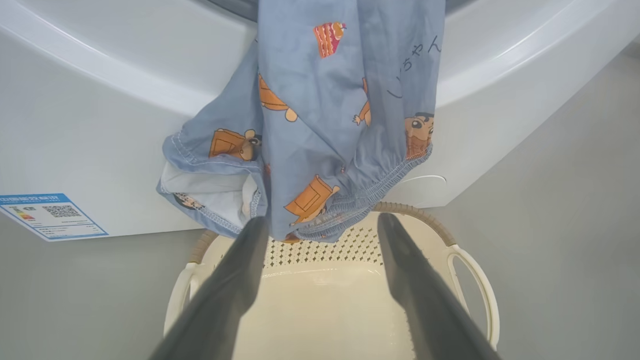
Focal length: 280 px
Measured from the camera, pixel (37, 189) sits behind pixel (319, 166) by 3.7 centimeters.
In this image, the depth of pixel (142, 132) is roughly 22.4 centimeters.
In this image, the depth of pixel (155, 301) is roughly 35.8 centimeters.
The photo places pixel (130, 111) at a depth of 20.6 centimeters.
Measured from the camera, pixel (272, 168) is 20.2 centimeters away.
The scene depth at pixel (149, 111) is 21.0 centimeters.
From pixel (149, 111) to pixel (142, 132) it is 2.4 centimeters.
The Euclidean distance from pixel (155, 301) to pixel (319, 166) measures 30.4 centimeters.
